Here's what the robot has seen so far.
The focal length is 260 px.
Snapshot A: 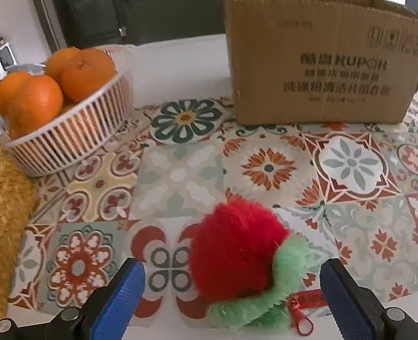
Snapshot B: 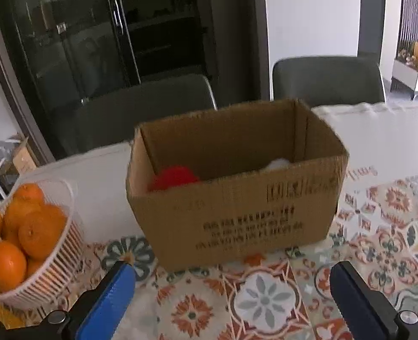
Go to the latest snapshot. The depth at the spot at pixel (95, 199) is 19.2 inches.
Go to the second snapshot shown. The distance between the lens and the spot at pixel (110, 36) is 49.0 inches.
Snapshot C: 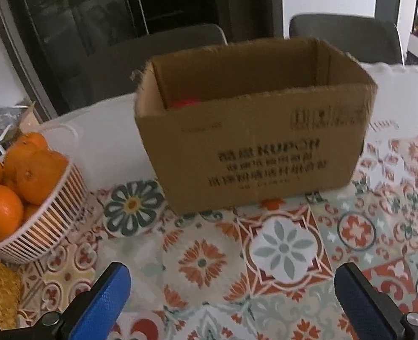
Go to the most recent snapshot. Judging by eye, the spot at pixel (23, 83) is 50.1 inches from the camera.
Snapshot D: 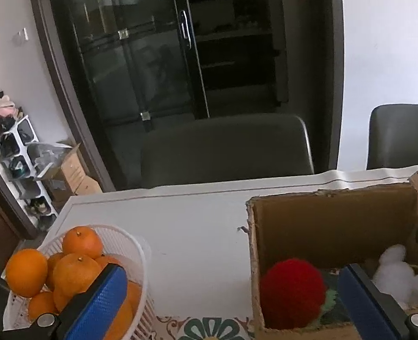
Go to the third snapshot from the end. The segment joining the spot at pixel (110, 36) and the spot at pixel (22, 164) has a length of 37.5 inches.
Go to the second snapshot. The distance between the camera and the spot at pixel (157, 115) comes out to 24.5 inches.
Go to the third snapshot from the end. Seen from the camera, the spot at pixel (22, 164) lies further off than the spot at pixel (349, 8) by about 9.4 inches.
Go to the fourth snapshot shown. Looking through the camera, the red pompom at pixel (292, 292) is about 8.6 inches away.
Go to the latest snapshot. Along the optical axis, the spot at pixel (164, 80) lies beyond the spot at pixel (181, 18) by 8.9 inches.
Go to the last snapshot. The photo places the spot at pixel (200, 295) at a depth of 13.6 inches.
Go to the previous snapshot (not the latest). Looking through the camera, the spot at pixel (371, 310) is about 2.7 inches away.
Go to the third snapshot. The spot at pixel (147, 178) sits 15.1 inches from the camera.
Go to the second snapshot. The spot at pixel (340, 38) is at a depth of 50.0 inches.
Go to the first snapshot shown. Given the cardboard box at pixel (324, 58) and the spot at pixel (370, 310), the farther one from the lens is the cardboard box at pixel (324, 58).
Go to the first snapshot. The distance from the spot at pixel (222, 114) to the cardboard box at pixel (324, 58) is 5.9 inches.
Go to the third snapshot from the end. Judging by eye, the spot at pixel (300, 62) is 25.4 inches from the camera.
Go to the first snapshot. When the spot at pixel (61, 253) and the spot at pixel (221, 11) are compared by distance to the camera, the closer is the spot at pixel (61, 253).
